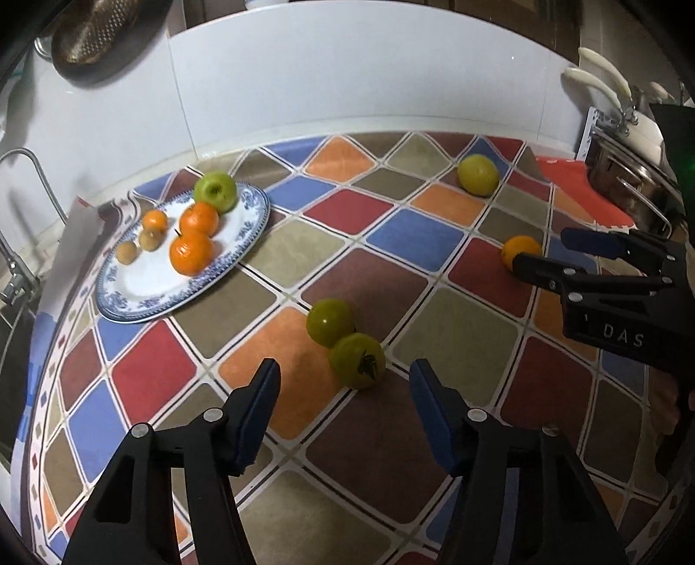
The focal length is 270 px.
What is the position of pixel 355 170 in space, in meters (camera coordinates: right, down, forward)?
(0.014, -0.161, 0.316)

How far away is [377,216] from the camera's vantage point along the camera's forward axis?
246 mm

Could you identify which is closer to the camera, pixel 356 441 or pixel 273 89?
pixel 356 441

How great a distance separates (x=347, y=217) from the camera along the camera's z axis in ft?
0.813

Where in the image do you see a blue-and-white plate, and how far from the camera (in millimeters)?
[147,278], 211 millimeters

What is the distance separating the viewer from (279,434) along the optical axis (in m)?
0.126

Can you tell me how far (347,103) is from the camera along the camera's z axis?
29.5 centimetres

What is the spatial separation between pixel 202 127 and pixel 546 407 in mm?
469

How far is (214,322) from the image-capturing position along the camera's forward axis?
17.6 cm

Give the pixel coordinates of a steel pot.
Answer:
(629, 183)

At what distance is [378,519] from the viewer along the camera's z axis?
95mm

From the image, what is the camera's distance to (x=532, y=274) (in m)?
0.130

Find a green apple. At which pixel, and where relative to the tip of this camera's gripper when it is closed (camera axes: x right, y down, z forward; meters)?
(215, 191), offset (-0.135, -0.144, 0.111)

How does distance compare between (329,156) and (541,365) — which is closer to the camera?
(541,365)

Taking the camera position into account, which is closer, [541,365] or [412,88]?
[541,365]

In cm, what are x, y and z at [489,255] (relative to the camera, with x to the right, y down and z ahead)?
(12.6, -3.5, 20.6)

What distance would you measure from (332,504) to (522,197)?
14.60 inches

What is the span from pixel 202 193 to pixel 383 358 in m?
0.241

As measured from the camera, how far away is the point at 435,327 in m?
0.165

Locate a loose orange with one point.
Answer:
[519,250]

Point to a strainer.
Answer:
[91,39]

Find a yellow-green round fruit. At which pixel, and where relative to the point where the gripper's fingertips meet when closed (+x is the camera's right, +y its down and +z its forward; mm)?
(478, 174), offset (148, -168, 116)

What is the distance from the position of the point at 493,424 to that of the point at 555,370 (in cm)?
11.9
